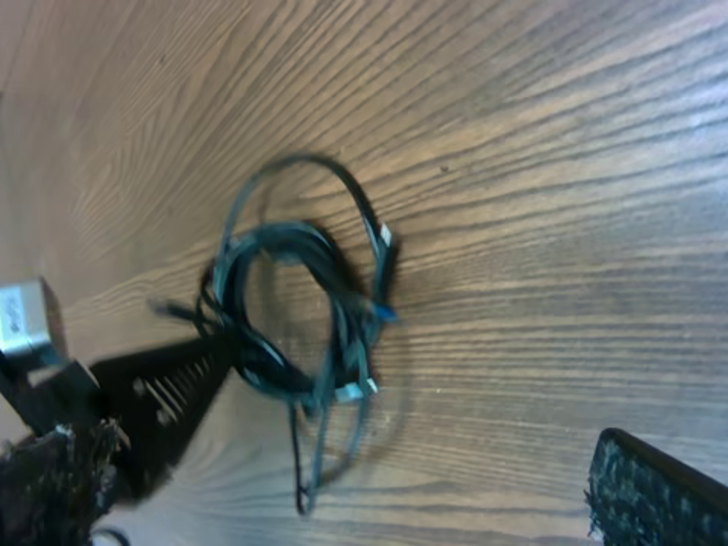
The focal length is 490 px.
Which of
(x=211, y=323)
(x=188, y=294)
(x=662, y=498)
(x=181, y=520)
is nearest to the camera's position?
(x=662, y=498)

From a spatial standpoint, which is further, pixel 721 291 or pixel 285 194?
pixel 285 194

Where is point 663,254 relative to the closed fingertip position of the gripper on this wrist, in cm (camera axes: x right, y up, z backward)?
(10.1, 4.1, -6.9)

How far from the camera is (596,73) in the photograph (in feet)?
0.553

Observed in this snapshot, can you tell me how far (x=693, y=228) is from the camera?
157 millimetres

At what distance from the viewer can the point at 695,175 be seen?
6.07 inches

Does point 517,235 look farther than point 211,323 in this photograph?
No

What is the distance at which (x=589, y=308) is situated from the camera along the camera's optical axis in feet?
0.602

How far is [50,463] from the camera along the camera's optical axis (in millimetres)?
79

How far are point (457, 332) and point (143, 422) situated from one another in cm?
15.9

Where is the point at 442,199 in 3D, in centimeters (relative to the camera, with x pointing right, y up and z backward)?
(3.5, 3.3, -22.1)

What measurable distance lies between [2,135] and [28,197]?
6.32 inches

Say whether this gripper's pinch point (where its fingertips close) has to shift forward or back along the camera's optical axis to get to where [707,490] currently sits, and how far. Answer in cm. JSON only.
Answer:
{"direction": "back", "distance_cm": 2.7}

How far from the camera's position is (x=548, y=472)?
8.10 inches

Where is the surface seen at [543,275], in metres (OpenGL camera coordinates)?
(0.070, -0.001, -0.194)

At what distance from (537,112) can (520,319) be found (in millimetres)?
81

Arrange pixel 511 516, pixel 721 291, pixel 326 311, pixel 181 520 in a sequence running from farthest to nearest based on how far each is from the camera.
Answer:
pixel 181 520 → pixel 326 311 → pixel 511 516 → pixel 721 291

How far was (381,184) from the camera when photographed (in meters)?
0.245

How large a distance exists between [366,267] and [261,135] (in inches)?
4.58

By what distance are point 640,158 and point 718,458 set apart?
0.102 meters

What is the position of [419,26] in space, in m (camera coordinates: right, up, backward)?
(0.024, 0.108, -0.215)

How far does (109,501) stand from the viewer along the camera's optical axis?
205 millimetres

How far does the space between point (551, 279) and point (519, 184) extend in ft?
0.129

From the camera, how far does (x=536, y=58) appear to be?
182 millimetres

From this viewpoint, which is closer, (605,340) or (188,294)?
(605,340)

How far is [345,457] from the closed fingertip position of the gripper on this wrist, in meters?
0.219

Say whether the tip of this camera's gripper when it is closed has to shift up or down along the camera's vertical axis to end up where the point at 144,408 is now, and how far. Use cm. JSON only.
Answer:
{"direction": "down", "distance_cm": 3.4}
